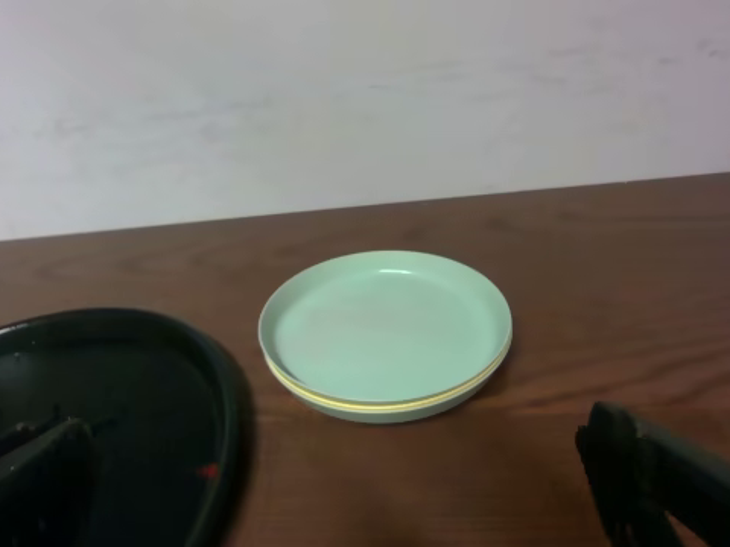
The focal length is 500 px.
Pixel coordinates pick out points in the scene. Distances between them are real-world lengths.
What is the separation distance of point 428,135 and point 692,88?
0.896 feet

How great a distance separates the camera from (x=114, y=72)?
1.758ft

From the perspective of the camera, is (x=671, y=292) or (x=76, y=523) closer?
(x=76, y=523)

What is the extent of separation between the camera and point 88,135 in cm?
57.5

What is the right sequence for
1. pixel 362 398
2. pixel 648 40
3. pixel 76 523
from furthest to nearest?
1. pixel 648 40
2. pixel 362 398
3. pixel 76 523

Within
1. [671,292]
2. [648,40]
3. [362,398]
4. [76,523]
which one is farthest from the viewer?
[648,40]

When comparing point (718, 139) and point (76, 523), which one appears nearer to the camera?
point (76, 523)

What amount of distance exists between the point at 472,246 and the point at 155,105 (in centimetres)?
39.2

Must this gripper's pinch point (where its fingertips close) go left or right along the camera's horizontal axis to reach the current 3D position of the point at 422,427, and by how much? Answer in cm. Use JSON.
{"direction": "right", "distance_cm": 4.3}

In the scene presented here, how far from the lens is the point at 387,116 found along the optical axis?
1.829 ft

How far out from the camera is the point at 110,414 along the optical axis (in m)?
0.35

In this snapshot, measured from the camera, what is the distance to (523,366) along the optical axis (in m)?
0.35

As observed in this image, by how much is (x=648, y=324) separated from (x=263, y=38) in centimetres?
44.9

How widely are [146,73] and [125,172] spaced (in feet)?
0.42

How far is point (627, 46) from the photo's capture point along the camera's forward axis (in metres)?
0.52

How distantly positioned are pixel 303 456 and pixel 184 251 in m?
0.34

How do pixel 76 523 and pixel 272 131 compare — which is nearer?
pixel 76 523

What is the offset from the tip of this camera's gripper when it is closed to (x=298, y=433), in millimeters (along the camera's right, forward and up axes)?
(-35, 223, -70)

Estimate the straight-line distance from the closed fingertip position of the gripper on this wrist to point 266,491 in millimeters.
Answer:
216

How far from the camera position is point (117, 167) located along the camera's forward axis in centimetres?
59.7

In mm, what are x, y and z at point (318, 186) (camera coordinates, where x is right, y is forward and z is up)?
(-58, 604, 107)

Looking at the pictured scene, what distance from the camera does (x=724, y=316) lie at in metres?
0.38

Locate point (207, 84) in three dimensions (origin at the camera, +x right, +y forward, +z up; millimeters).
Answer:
(-178, 542, 214)

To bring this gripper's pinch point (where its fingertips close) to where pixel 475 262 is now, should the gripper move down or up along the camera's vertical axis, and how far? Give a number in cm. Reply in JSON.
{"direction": "up", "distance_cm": 4.5}

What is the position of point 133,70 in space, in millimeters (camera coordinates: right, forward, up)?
(-262, 535, 230)

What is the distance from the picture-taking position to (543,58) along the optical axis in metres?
0.52

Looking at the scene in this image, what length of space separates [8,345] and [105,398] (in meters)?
0.14
